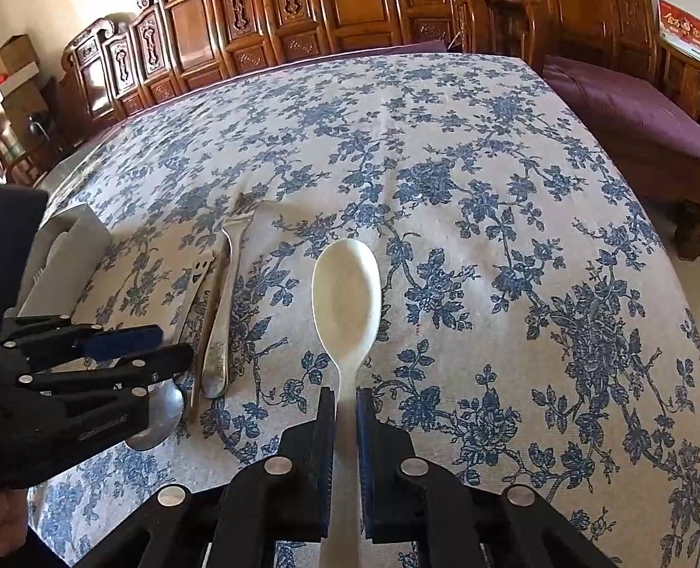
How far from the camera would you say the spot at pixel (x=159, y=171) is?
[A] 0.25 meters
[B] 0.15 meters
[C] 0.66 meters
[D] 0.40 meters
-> D
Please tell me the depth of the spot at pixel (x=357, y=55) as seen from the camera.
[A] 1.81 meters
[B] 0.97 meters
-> B
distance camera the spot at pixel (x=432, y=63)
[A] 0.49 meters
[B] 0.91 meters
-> A
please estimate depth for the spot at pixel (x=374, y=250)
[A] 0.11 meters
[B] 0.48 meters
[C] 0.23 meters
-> C
